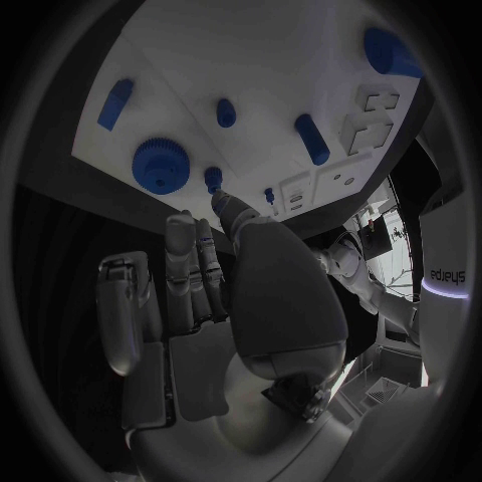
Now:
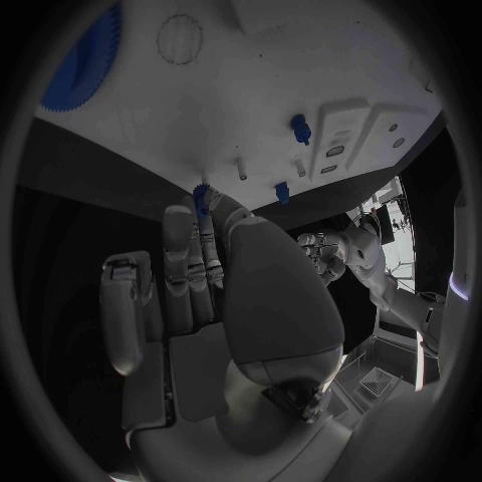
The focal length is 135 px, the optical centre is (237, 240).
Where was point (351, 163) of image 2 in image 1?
[314, 200]
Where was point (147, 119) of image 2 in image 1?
[193, 198]
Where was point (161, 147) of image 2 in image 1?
[198, 207]
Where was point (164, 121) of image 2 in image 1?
[201, 198]
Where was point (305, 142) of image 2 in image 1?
[270, 203]
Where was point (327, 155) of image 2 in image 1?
[291, 201]
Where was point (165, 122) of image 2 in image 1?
[202, 199]
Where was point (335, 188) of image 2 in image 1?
[312, 214]
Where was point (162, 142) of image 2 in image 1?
[198, 205]
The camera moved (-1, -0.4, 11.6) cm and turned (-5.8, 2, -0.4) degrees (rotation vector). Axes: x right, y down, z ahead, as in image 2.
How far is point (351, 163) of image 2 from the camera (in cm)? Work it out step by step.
In image 1: (314, 200)
Lens distortion: too large to triangulate
Depth ≈ 14.5 cm
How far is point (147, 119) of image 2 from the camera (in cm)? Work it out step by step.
In image 1: (193, 198)
Lens distortion: too large to triangulate
Depth ≈ 6.5 cm
